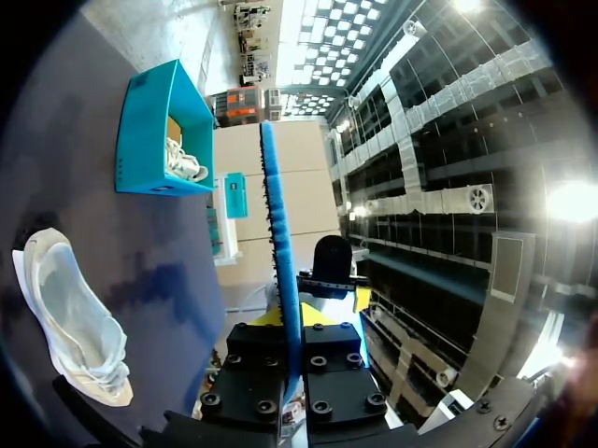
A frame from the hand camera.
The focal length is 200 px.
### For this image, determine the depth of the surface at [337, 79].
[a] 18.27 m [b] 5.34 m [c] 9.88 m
b

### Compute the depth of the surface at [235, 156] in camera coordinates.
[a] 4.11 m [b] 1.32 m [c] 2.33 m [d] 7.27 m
c

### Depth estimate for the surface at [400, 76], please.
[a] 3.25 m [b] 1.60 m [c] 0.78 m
a

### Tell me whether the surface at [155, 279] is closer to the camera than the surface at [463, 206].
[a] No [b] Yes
b

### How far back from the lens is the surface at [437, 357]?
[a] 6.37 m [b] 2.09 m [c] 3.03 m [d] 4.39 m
c

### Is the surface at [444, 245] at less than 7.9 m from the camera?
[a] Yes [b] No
a

